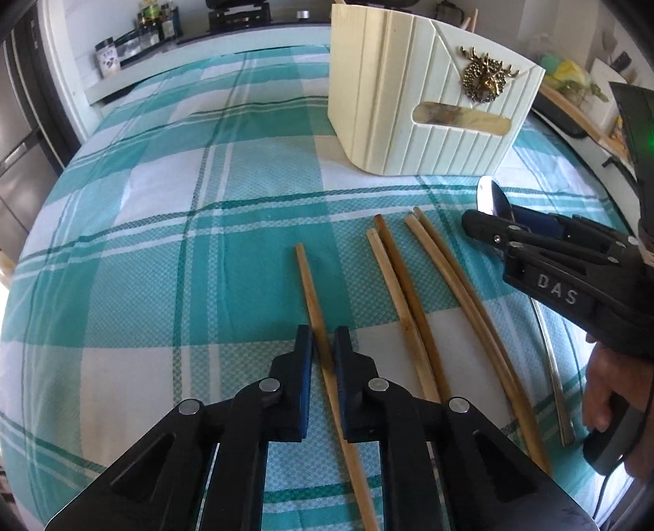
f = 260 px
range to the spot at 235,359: 0.12 m
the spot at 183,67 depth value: 0.39 m
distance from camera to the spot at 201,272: 0.14 m
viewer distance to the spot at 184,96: 0.29 m
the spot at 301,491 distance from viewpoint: 0.08 m
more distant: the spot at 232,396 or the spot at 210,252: the spot at 210,252
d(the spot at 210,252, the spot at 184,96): 0.32 m
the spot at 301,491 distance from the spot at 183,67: 0.70 m
